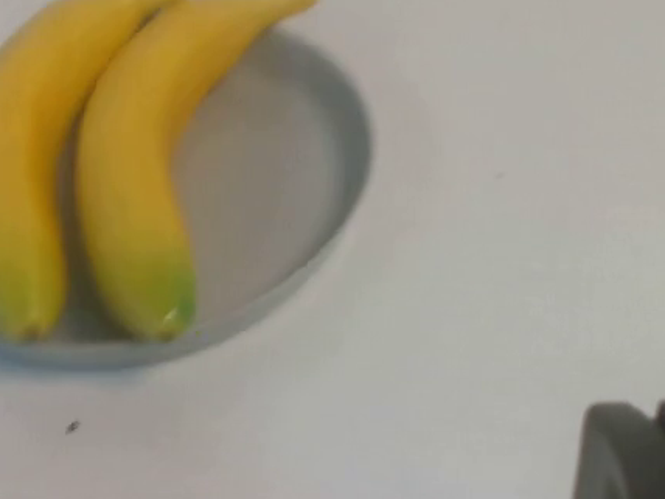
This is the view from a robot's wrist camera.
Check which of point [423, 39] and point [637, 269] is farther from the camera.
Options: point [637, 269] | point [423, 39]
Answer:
point [423, 39]
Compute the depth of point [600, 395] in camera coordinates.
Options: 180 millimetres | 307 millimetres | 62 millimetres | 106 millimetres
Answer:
307 millimetres
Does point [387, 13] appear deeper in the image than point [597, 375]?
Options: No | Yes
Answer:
Yes
